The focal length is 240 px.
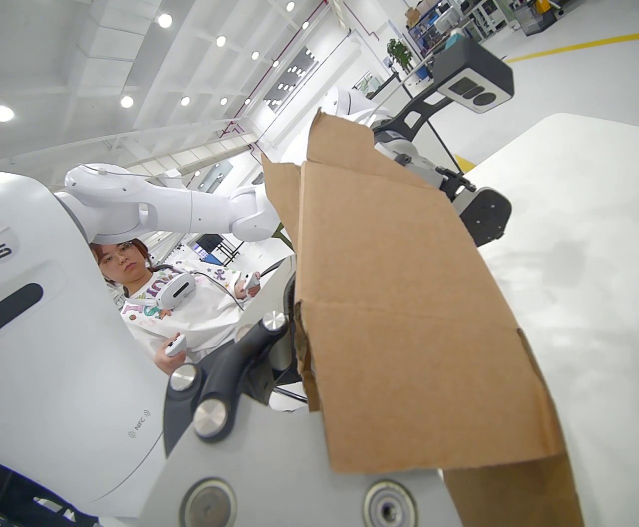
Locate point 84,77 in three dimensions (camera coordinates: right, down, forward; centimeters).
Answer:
(-372.3, -271.8, 336.8)

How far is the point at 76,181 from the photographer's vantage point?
35.0 cm

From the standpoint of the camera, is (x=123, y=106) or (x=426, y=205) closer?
(x=426, y=205)

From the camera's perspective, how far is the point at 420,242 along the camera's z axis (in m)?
0.09

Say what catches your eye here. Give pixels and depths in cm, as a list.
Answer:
- carton [399, 300]: 7.4 cm

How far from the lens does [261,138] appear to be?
5955 millimetres

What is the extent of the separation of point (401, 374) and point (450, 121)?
2707 mm

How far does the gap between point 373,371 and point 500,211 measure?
0.22m

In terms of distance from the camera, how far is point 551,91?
1.32 m

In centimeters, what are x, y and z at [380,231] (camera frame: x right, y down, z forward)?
(2.4, -0.7, 9.2)

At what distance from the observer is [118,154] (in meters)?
4.45

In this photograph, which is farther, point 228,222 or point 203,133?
point 203,133

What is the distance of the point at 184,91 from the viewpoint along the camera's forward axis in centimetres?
477.6

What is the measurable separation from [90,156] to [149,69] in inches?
75.80

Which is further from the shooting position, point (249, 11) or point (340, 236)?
point (249, 11)

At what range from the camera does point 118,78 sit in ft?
12.53

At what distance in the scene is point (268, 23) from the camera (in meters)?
4.90

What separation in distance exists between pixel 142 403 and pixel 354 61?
6.28 metres
